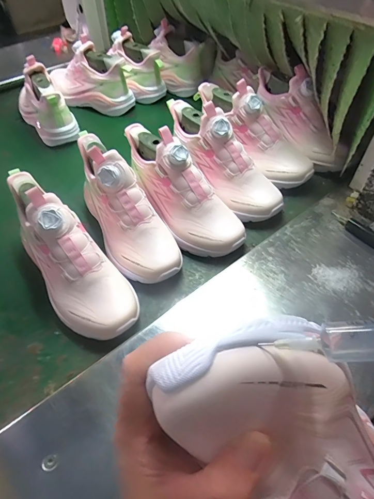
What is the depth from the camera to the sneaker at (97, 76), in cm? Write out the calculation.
Edge pixels: (73, 48), (135, 100)
Physical span across the line of sight ~ 18.7 cm
Span in the image = sqrt((135 - 73)**2 + (100 - 48)**2) = 81 px
Focal length ~ 320 px
Distance = focal length * physical span / span in the image = 320 * 18.7 / 81 = 73.9 cm
